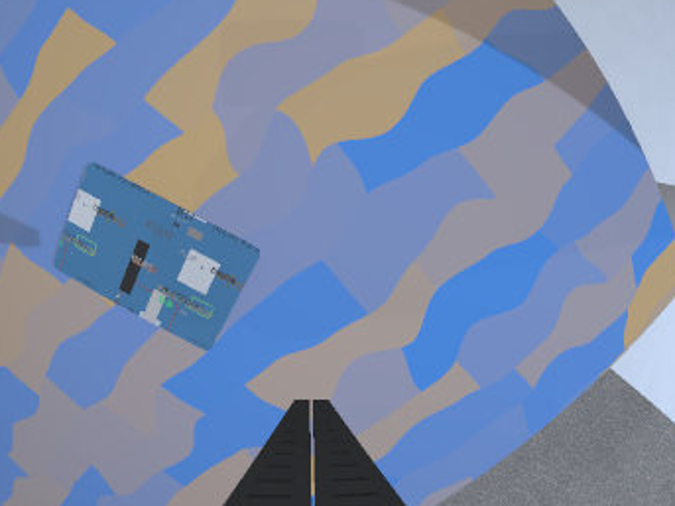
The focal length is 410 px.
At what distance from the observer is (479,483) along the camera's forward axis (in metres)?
0.508

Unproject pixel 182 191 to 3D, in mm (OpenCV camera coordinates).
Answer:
(-63, -26, 159)

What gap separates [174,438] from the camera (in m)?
0.186

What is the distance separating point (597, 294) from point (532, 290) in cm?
4.5

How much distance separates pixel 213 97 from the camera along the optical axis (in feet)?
0.496

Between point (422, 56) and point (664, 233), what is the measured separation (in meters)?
0.169

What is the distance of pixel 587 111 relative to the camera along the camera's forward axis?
0.165 m

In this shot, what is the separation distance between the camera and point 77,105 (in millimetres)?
144

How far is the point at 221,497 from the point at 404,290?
156 millimetres

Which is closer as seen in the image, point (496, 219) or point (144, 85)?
point (144, 85)

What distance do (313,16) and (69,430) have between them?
24.2cm

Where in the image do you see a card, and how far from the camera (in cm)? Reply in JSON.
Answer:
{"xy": [154, 256], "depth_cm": 16.3}

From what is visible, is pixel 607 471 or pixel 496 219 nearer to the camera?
pixel 496 219

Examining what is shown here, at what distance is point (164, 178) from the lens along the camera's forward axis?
0.157m

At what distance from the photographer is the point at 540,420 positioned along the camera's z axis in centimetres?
20.5

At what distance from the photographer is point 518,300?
7.26 inches

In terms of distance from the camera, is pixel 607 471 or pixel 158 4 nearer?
pixel 158 4

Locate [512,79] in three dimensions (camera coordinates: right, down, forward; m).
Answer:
(0.078, -0.077, 0.160)
